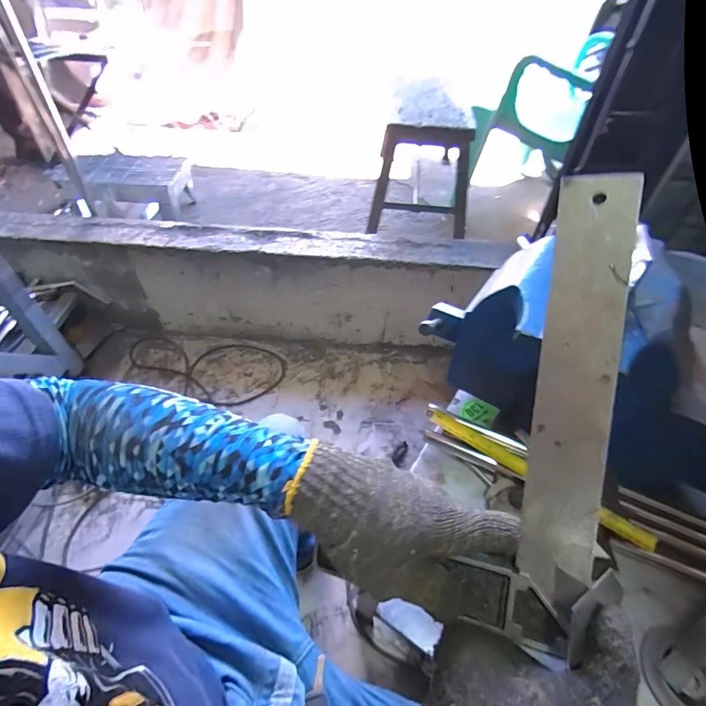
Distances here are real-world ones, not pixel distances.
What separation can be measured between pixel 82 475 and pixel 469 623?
30.7 centimetres

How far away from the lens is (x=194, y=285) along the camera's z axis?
1.238 m

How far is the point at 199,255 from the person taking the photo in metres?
1.173

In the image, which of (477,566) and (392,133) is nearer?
(477,566)

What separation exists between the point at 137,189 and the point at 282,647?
1.406 metres

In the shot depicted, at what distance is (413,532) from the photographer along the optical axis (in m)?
0.249

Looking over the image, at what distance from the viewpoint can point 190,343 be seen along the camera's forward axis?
1424 mm

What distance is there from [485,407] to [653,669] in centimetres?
33.7

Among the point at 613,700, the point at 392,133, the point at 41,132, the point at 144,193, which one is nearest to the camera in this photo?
the point at 613,700

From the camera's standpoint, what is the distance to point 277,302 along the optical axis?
1289 millimetres

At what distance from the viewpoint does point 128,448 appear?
294mm

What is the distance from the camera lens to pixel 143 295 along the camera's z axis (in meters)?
1.310

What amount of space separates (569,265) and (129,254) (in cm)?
124.1

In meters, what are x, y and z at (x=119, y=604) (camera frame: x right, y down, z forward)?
(-0.199, 0.214, 0.338)

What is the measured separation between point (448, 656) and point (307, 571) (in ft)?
2.587

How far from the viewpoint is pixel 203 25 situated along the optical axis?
1.854 metres

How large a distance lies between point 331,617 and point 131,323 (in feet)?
3.715

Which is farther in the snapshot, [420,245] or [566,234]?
[420,245]

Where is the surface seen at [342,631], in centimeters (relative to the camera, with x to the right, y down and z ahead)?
(-2.2, 61.7, 88.3)

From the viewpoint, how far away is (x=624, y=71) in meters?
0.808

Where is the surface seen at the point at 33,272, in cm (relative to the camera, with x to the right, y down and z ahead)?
(-99.9, -25.3, 124.7)

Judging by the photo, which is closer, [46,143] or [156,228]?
[156,228]

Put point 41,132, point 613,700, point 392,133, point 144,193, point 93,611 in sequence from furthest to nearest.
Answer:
point 41,132
point 144,193
point 392,133
point 93,611
point 613,700
